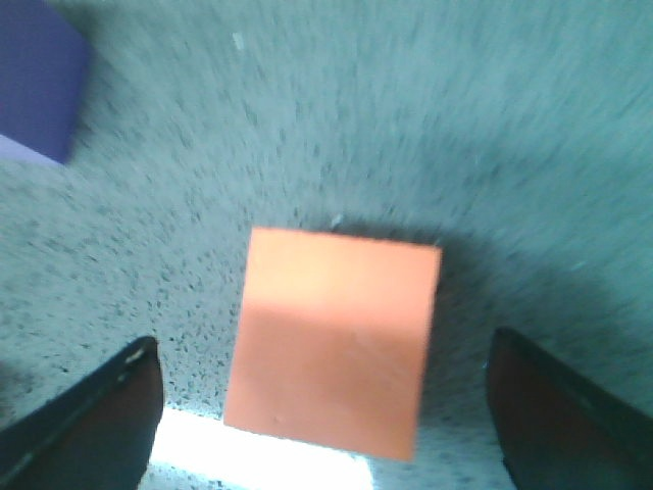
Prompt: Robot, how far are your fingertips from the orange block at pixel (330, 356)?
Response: Around 3.7 cm to the orange block at pixel (330, 356).

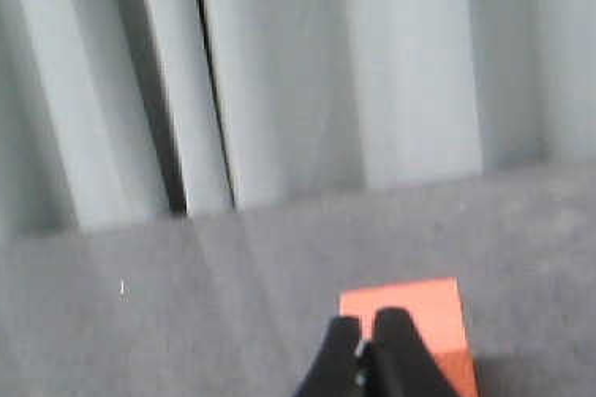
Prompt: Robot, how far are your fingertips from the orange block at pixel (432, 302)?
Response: Around 25.8 cm to the orange block at pixel (432, 302).

